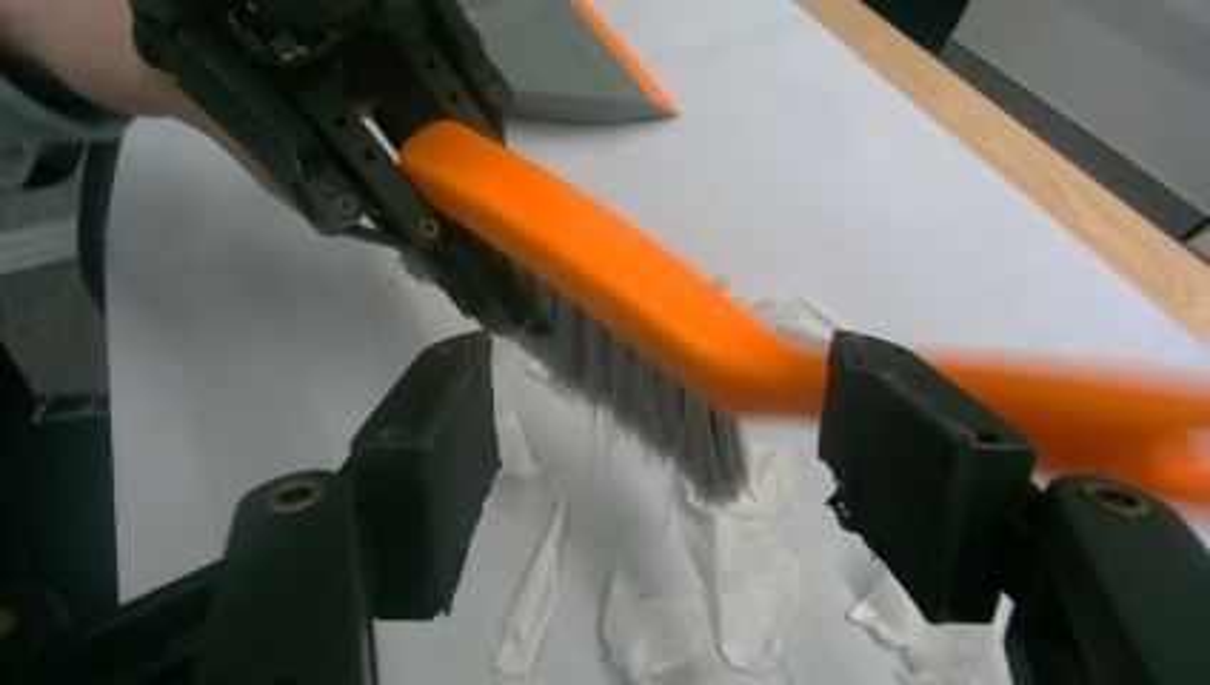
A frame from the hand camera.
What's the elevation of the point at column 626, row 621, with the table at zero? About 0 mm
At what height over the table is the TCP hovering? About 144 mm
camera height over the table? About 238 mm
